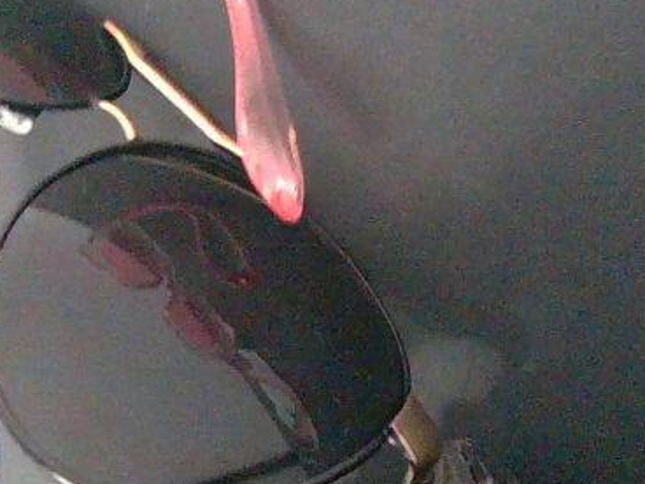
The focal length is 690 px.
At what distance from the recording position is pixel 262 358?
0.264ft

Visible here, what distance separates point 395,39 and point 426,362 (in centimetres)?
4.9

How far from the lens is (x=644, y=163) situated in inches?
3.39

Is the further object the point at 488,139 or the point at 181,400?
the point at 488,139

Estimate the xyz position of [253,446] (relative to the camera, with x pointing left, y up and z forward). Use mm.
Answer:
(7, -22, 74)

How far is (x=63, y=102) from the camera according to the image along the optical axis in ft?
0.37

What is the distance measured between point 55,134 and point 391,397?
0.319ft

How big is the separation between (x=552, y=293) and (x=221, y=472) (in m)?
0.05

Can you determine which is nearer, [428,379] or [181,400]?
[181,400]

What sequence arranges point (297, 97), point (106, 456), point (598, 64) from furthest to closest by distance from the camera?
point (297, 97), point (598, 64), point (106, 456)

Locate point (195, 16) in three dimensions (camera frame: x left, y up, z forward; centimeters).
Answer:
(2.3, 4.1, 12.5)

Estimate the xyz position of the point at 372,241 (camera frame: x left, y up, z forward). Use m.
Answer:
(-0.008, 0.000, 0.105)

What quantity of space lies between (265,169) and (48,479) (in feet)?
0.31

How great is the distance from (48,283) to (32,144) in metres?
0.08

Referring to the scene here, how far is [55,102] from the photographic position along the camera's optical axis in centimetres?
11.2

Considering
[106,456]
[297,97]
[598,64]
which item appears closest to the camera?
[106,456]

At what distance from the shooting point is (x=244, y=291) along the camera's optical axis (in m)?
0.09

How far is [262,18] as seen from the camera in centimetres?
11.7

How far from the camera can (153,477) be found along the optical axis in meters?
0.07

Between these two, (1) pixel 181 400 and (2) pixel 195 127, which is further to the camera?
(2) pixel 195 127

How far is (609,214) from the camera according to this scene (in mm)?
88

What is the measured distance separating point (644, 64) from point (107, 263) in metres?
0.07

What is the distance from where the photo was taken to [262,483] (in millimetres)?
73
